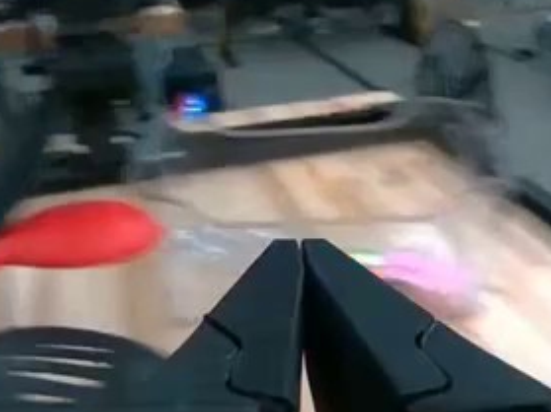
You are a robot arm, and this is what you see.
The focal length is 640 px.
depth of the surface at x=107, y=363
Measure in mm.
249 millimeters

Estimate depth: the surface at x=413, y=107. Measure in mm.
775 millimeters

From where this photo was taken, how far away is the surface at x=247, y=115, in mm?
842 millimeters

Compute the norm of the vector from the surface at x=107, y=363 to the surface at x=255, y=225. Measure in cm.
33.6 centimeters

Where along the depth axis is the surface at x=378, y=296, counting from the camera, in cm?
8.5 centimeters

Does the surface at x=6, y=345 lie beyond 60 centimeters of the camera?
no

